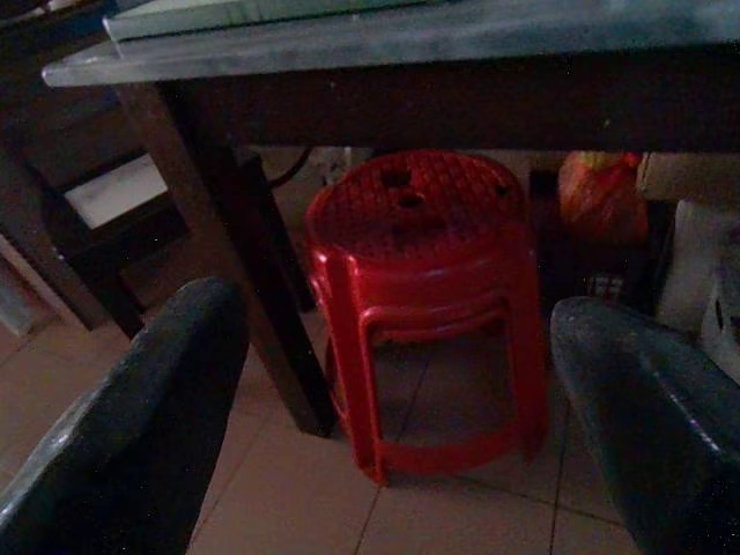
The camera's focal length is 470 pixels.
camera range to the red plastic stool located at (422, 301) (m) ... 0.538
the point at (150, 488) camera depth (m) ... 0.062
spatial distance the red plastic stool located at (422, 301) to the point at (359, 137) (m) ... 0.214
